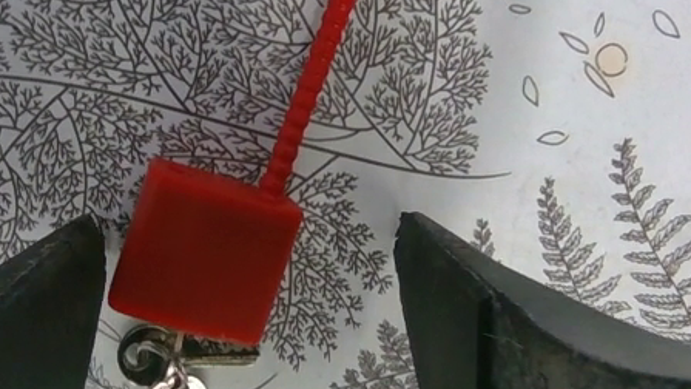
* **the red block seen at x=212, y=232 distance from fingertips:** 1.8 cm
